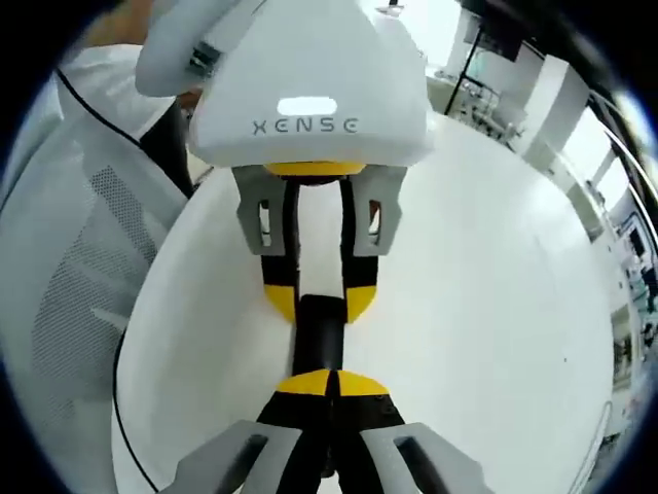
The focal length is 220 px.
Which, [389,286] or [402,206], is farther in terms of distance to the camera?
[402,206]

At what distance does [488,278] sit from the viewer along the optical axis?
0.216 meters

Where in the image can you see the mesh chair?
[72, 278]

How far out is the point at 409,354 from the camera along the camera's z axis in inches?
6.71

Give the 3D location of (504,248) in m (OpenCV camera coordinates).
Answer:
(0.255, -0.021, 0.244)

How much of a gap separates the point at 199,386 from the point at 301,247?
0.163m

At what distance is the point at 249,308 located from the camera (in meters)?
0.177

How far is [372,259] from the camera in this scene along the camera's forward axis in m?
0.129

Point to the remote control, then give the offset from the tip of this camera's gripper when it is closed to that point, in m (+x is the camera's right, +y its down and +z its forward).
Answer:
[317, 345], offset (-0.021, 0.005, 0.024)

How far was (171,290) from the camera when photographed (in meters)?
0.174

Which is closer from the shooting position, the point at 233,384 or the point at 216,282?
the point at 233,384

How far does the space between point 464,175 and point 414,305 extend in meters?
0.283

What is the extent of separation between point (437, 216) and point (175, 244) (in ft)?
1.048

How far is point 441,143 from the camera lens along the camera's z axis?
0.366 meters

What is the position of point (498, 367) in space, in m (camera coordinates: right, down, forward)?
(0.183, 0.114, 0.164)

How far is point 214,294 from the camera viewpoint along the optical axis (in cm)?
17.9

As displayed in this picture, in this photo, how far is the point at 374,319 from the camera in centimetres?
18.4

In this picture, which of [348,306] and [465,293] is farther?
[465,293]

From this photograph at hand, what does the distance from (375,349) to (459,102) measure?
2.309 meters
